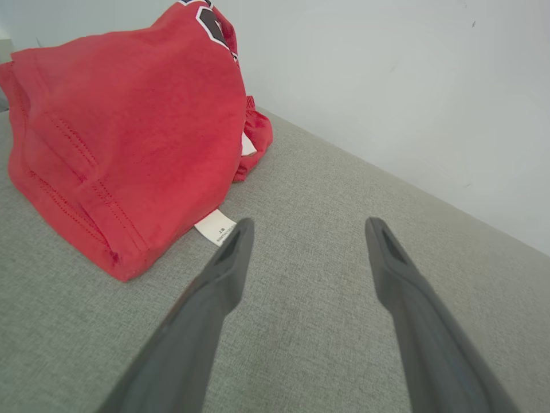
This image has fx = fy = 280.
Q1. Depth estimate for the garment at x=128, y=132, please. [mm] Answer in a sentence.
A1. The range from the camera to the garment at x=128, y=132 is 206 millimetres.

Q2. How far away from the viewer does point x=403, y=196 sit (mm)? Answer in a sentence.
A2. The depth at point x=403, y=196 is 374 millimetres.

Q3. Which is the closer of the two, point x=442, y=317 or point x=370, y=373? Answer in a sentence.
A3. From the camera's viewpoint, the closer of point x=442, y=317 and point x=370, y=373 is point x=442, y=317.

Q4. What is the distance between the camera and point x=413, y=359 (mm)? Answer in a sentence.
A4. Point x=413, y=359 is at a depth of 62 millimetres.

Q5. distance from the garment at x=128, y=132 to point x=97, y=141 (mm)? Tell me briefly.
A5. Straight-line distance, the garment at x=128, y=132 to point x=97, y=141: 21 millimetres.

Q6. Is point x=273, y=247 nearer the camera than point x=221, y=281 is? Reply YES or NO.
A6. NO

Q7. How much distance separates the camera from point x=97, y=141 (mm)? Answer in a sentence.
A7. The z-distance from the camera to point x=97, y=141 is 202 millimetres.

